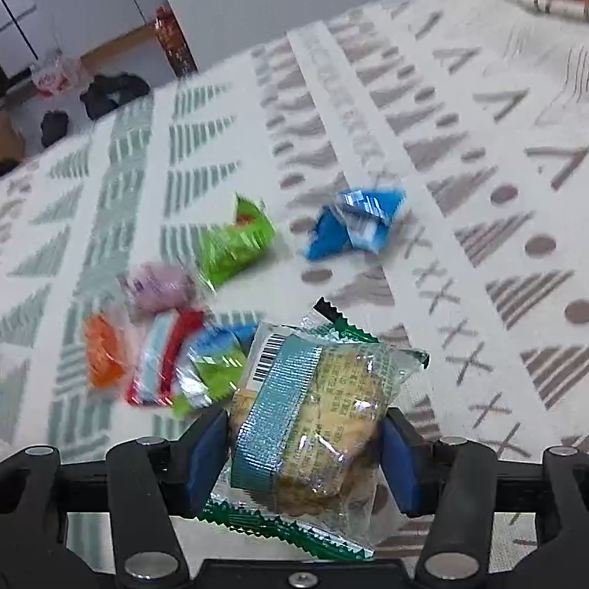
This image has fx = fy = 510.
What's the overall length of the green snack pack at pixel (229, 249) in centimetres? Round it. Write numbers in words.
Six centimetres.
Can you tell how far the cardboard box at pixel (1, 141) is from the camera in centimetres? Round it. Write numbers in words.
One hundred seventy-six centimetres.
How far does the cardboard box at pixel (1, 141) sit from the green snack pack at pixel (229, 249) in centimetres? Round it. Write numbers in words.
One hundred ninety-seven centimetres.
